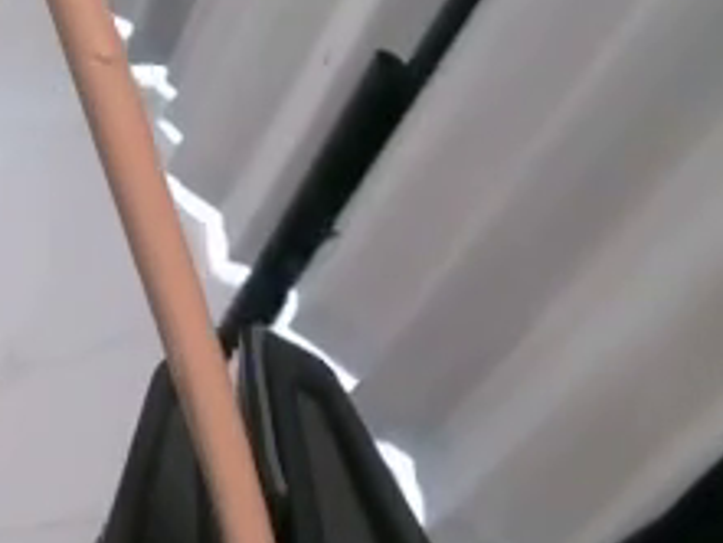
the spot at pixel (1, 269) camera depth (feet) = 4.7
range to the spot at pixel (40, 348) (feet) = 4.5
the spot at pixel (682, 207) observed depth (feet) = 4.3
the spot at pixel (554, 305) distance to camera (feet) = 4.7
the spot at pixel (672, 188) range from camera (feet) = 4.3
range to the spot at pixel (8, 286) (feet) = 4.7
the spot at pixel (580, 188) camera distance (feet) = 4.5
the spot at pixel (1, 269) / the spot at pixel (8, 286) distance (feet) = 0.1
